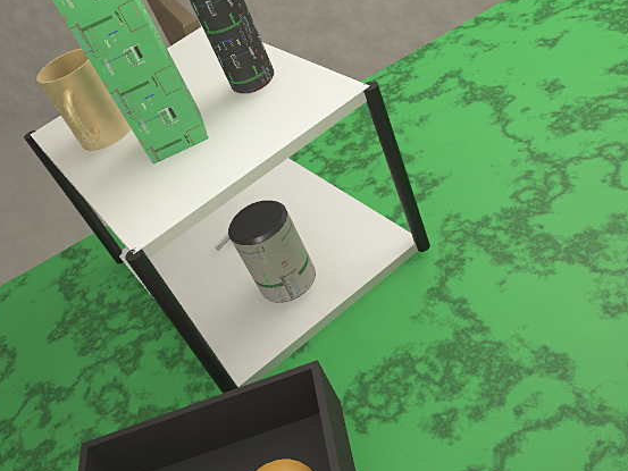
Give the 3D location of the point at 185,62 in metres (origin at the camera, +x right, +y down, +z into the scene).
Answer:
(-0.167, -0.225, 0.921)

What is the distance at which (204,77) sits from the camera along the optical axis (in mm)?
870

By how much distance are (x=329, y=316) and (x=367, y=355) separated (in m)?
0.074

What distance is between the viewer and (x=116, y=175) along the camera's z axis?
768mm

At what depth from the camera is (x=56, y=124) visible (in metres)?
0.917

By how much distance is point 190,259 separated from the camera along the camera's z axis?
3.264ft

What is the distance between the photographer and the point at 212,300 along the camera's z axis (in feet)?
3.010

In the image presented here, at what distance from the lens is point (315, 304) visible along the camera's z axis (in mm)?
850

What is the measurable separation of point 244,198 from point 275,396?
40.7 cm

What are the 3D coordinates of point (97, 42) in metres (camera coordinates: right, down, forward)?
(-0.205, -0.182, 0.668)

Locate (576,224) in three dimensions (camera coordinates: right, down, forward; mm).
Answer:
(305, -13, 822)

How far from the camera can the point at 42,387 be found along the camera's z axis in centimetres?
92.7

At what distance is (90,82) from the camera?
2.559 ft

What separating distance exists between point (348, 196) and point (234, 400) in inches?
14.37

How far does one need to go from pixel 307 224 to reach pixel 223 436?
325 mm

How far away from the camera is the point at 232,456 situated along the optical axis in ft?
2.449

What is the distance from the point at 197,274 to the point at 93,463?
0.307 meters
